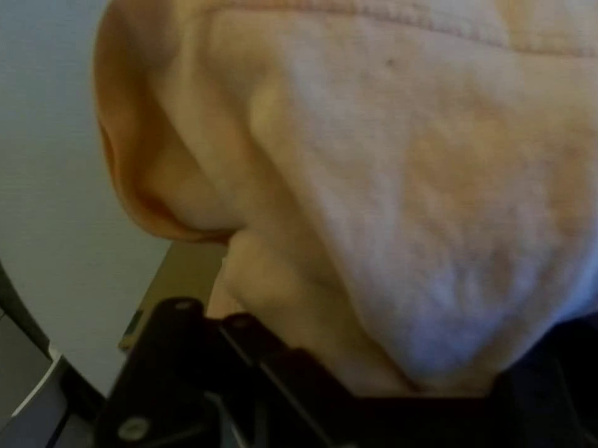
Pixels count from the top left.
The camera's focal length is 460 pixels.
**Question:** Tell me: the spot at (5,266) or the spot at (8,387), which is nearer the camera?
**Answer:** The spot at (5,266).

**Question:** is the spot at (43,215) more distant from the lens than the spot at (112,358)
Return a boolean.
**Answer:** False

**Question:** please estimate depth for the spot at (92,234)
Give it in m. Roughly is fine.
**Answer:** Approximately 0.64 metres.

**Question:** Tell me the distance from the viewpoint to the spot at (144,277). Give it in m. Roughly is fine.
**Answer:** Approximately 0.67 metres.

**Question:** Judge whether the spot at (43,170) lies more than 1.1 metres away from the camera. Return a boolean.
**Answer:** False

